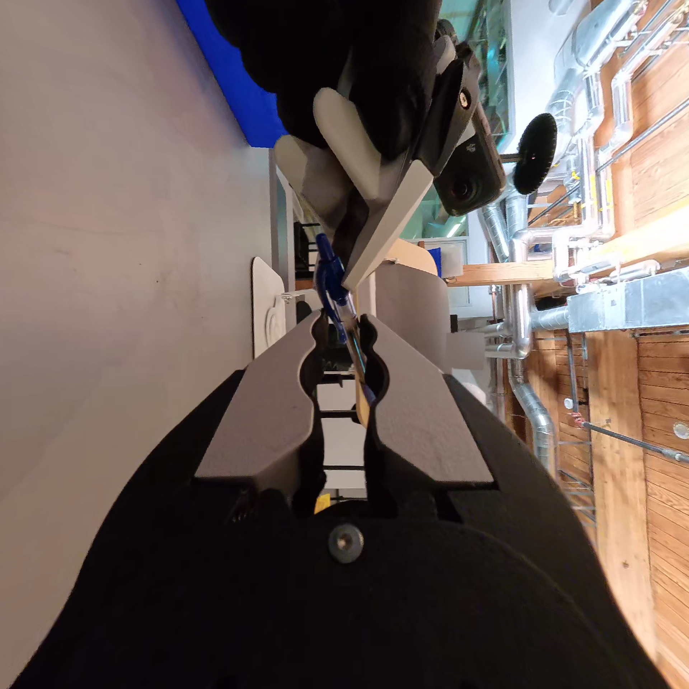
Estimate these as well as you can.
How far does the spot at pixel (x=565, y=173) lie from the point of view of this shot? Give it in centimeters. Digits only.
319.0
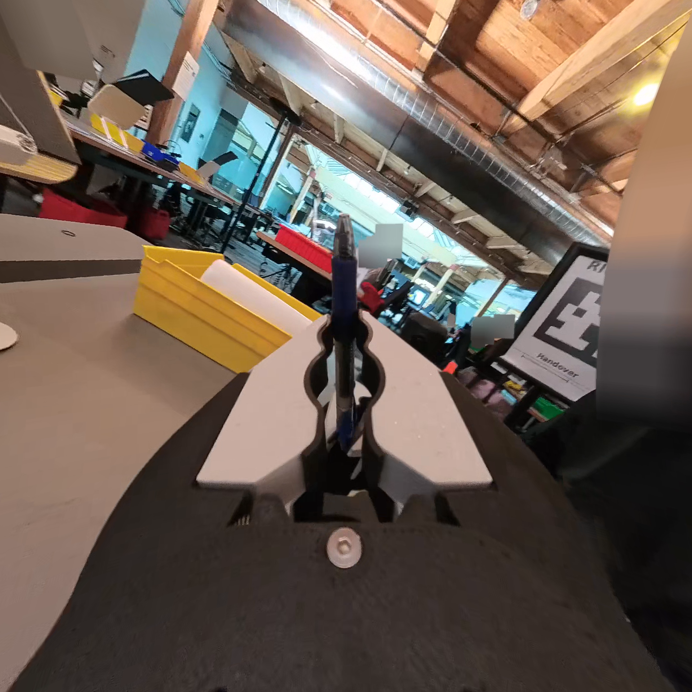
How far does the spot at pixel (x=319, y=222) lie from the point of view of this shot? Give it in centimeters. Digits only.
349.3
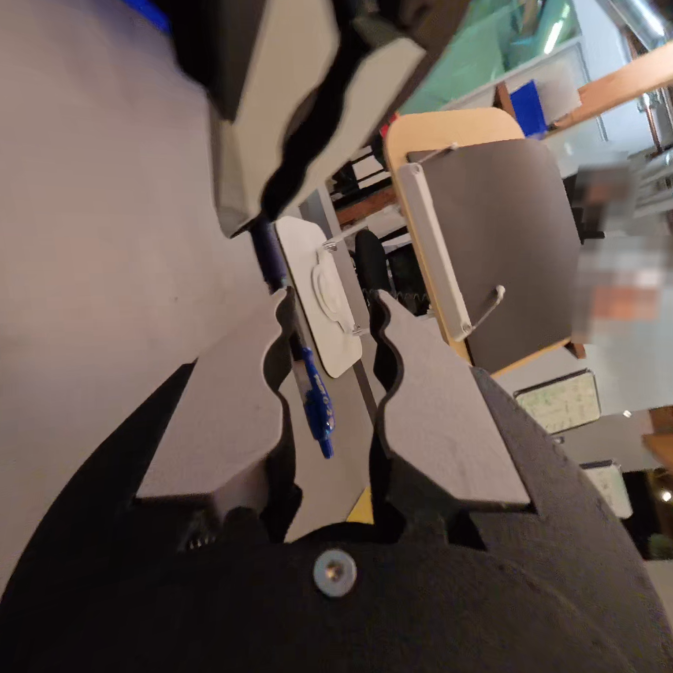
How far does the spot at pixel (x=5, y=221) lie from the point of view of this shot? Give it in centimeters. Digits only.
17.4
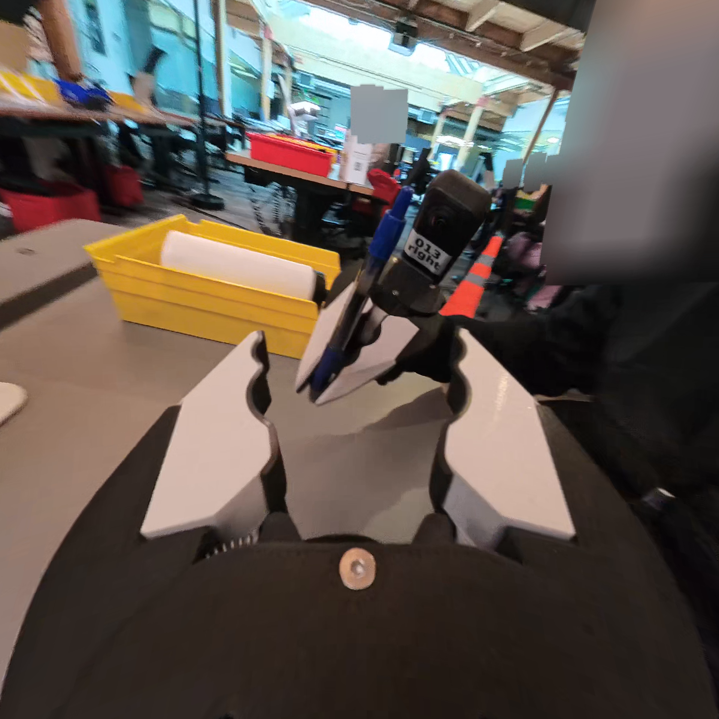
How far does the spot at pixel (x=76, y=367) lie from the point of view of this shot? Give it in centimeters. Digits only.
34.3
